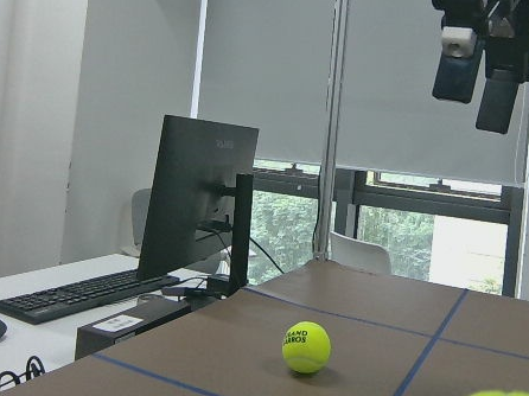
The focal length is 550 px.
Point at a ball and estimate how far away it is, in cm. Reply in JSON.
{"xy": [307, 346], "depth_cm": 75.4}
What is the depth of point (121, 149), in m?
2.481
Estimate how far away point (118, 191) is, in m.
2.485
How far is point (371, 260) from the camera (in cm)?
210.5
